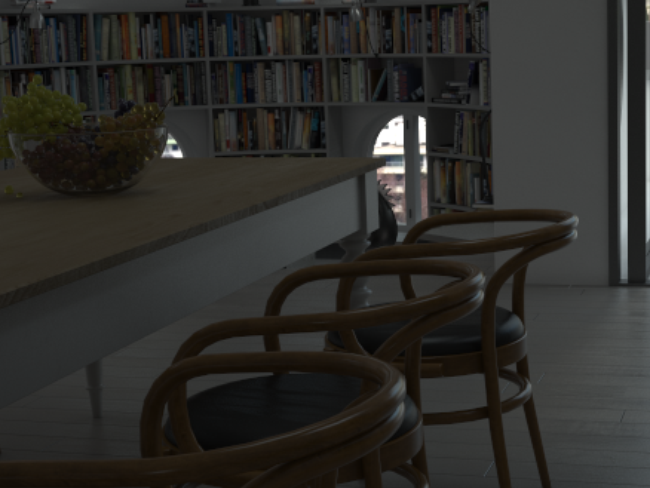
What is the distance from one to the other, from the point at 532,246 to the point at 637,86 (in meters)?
3.03

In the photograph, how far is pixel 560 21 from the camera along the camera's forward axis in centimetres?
569

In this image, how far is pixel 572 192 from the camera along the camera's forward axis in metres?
5.80

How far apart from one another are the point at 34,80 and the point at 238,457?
6.07 feet

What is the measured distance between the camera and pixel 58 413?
4.24 m

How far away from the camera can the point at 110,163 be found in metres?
2.99

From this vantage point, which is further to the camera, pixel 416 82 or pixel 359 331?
pixel 416 82

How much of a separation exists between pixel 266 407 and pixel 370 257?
555 mm

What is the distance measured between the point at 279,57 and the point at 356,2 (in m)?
0.92

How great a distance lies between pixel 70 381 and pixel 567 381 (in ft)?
5.55

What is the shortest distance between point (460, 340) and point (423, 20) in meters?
7.36

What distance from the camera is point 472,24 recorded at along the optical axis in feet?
31.3

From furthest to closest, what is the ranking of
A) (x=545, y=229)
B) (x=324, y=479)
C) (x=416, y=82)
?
(x=416, y=82)
(x=545, y=229)
(x=324, y=479)

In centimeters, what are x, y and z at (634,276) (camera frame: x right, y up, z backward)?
(139, -15, -579)

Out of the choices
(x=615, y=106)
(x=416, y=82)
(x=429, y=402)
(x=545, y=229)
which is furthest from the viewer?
(x=416, y=82)

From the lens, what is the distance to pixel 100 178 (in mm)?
3011

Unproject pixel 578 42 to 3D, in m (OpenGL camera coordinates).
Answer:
(1.11, 0.88, -5.68)

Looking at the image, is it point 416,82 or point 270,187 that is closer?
point 270,187

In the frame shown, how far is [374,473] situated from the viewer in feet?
7.37

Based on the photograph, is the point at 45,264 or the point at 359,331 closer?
the point at 45,264

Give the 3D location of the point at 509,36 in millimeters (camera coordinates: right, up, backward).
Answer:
(817, 921, -5776)

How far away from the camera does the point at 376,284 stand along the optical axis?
6.09 meters

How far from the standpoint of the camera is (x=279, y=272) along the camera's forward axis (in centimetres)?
650
